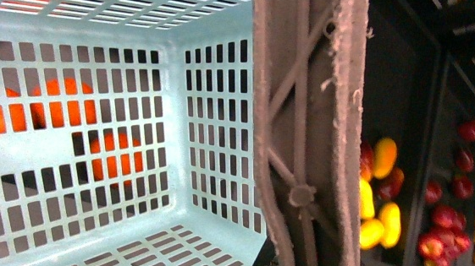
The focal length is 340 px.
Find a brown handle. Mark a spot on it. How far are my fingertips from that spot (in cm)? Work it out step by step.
Where the fingertips would meet: at (300, 236), depth ≈ 10.2 cm
Brown handle: at (310, 127), depth ≈ 7.2 cm
Ahead = object depth − fingertip depth = 7.2 − 10.2 = -3.0 cm
Right of the fingertips ≈ 0.0 cm
Down from the fingertips ≈ -2.9 cm
Distance = √(ahead² + right² + down²) = √((-3.0)² + 0.0² + (-2.9)²) = 4.2 cm
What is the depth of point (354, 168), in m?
0.07
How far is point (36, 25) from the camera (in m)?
0.26
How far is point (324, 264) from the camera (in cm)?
7.0
